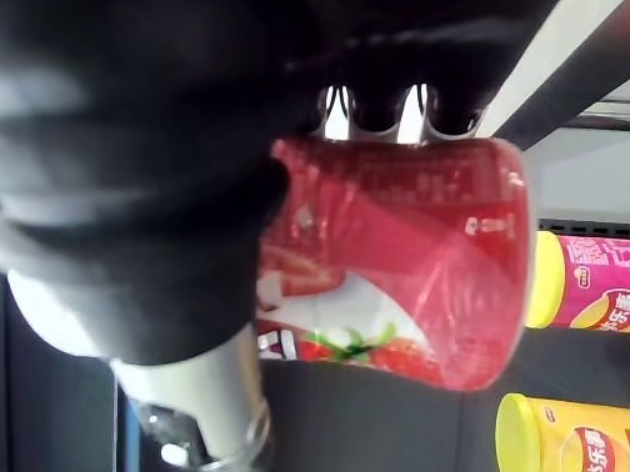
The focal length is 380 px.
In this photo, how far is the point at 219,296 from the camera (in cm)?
6.1

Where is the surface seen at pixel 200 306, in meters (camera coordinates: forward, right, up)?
(0.060, -0.018, -0.011)

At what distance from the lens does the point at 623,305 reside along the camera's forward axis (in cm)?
22.1

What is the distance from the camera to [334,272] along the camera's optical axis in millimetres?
92

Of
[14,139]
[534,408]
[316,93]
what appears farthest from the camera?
[534,408]

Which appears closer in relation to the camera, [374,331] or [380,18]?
[380,18]

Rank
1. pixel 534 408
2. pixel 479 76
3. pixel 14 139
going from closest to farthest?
pixel 14 139
pixel 479 76
pixel 534 408

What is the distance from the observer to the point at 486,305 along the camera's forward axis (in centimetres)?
8.8

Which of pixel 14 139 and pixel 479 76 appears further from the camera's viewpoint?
pixel 479 76

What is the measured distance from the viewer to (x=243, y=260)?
0.202ft

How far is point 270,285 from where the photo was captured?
9.3cm

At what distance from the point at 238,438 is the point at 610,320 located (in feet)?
0.791

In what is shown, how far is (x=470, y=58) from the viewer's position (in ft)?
0.262

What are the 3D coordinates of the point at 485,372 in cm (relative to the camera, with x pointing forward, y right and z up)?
(9.2, 4.2, -3.4)

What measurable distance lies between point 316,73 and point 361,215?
37 millimetres

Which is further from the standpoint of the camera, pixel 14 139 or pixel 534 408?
pixel 534 408

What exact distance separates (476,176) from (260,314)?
6.2 cm

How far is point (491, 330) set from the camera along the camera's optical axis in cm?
8.9

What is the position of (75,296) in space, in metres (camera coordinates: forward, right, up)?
(0.054, -0.035, -0.009)

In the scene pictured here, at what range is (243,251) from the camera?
0.061 m

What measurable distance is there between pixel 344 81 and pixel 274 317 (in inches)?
2.25

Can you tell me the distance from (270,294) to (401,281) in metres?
0.032

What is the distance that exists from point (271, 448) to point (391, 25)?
0.096 m
